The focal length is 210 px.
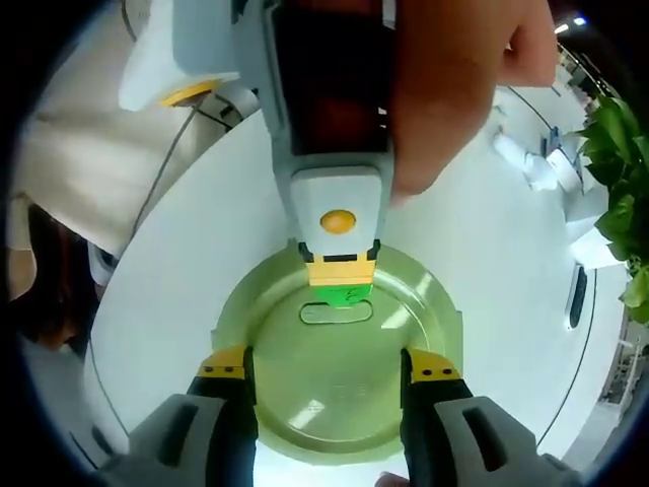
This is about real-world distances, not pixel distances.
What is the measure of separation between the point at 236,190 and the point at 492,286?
0.31 metres

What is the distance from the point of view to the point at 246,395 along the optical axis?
6.2 cm

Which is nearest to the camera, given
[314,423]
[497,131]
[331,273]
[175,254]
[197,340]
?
[331,273]

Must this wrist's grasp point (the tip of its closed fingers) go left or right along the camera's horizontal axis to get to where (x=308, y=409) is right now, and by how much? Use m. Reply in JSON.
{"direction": "left", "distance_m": 0.029}

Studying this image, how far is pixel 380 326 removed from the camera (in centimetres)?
12.4

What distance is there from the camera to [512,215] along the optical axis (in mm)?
217

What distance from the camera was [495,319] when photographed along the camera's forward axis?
0.616 feet

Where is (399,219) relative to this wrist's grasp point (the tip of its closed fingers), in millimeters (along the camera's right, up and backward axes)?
(53, 87, -85)

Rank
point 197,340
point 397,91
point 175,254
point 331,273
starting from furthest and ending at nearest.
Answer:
point 175,254, point 197,340, point 331,273, point 397,91

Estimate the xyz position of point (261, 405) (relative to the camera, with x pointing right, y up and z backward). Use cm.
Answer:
(-5.0, -10.3, -10.9)

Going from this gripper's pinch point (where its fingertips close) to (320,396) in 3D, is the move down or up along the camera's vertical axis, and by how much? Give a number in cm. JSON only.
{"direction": "down", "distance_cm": 3.7}

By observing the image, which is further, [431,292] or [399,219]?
[399,219]

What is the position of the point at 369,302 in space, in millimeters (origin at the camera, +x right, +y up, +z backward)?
(20, -32, -127)

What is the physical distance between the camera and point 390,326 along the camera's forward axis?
123 mm

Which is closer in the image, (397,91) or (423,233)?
(397,91)

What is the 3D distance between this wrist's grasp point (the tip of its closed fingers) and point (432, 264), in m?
0.12

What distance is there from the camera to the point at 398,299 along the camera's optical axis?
4.99 inches

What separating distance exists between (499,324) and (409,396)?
200mm

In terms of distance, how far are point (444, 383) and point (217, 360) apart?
98mm

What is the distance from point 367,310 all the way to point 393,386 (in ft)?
0.18

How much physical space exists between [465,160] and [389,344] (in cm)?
25.5

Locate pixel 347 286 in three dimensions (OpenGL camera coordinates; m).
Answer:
(0.005, -0.015, -0.086)

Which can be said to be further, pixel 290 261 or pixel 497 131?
pixel 497 131

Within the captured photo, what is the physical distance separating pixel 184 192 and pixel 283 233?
6.18 inches

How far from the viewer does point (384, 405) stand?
111 mm

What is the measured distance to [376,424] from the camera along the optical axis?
10.7 centimetres

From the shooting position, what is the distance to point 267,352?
11.9 centimetres
